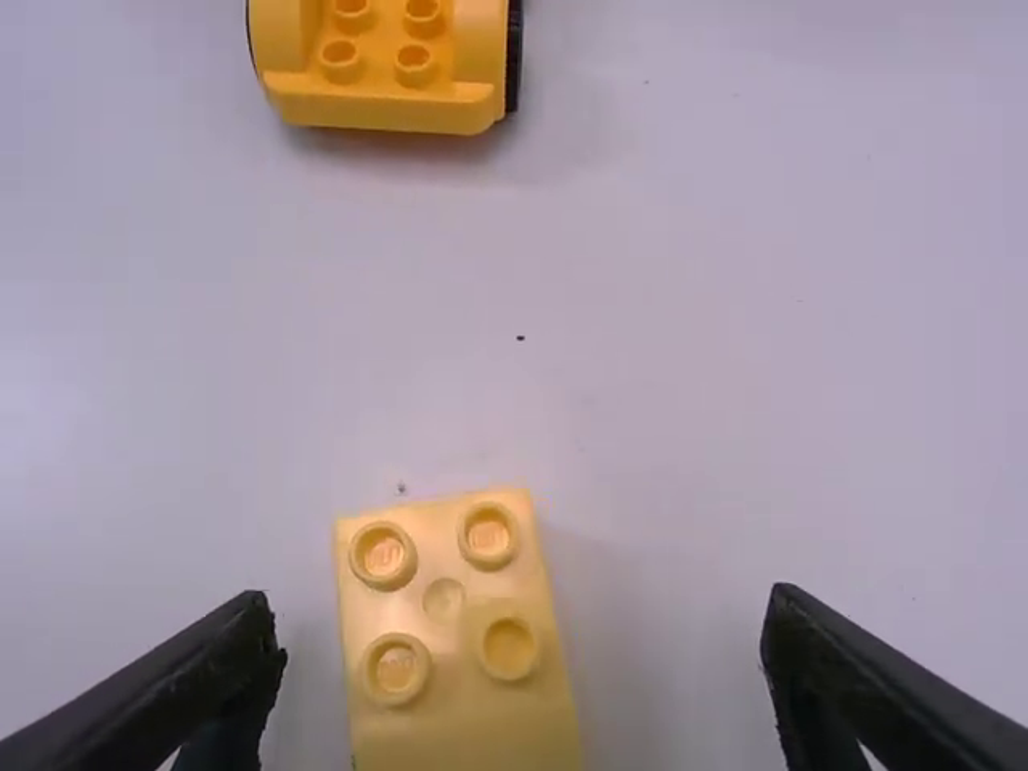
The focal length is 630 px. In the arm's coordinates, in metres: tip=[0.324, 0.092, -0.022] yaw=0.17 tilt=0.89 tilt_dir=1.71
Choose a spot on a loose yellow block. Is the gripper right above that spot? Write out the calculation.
Loose yellow block: pixel (450, 673)
Where the gripper would land: (520, 624)
Offset right in the picture ~ -0.010 m
Offset up in the picture ~ -0.007 m
Picture right, in the arm's axes = (cos(yaw), sin(yaw)) = (cos(0.17), sin(0.17)) = (0.986, 0.169)
Picture up, in the arm's axes = (-sin(yaw), cos(yaw)) = (-0.169, 0.986)
Move = offset right * picture right + offset up * picture up = -0.010 * (0.986, 0.169) + (-0.007) * (-0.169, 0.986) = (-0.009, -0.009) m
Target = tip + move = (0.324, 0.092) + (-0.009, -0.009) = (0.315, 0.083) m
Length of the move = sqrt((-0.009)**2 + (-0.009)**2) = 0.013 m
Lined up (within 0.02 m)? 0.013 < 0.02, so yes
